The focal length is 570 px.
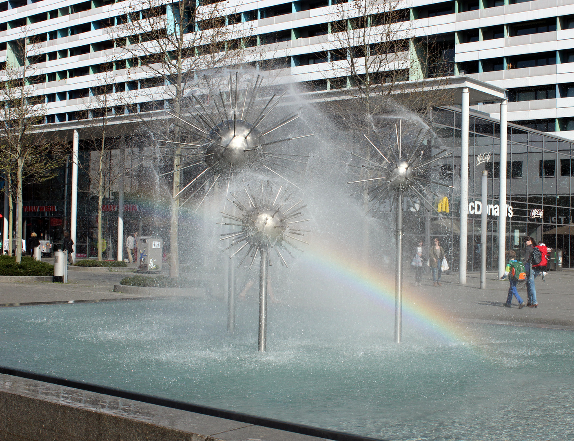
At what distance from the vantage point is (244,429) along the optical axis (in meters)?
3.29

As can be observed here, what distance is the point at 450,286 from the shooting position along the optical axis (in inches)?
838

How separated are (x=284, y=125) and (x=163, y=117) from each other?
432 inches

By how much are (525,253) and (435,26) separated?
40603 millimetres

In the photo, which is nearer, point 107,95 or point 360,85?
point 360,85

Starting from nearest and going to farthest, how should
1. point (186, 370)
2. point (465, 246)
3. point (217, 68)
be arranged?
point (186, 370), point (217, 68), point (465, 246)

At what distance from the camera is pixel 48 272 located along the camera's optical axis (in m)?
19.5

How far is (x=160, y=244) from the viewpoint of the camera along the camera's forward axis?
24094mm

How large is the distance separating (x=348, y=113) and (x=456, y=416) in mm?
16724

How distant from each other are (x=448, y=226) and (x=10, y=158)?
20953 millimetres

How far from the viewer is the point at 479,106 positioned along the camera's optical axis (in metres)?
51.6

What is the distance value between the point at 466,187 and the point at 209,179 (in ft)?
61.4

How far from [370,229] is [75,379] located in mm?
17960

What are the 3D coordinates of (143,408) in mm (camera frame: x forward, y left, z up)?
(3682, 924, -1207)

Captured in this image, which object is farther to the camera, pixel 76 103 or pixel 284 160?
pixel 76 103

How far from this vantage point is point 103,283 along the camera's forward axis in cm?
1920

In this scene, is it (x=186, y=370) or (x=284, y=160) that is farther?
(x=284, y=160)

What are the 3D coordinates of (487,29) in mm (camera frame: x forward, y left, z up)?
(50531, -17733, 16886)

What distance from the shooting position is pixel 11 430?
404cm

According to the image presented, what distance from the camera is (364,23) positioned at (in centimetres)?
1961

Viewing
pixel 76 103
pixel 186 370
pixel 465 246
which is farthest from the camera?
pixel 76 103

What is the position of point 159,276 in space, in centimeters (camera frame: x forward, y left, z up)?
(1866, 417, -182)

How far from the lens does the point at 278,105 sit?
377 inches
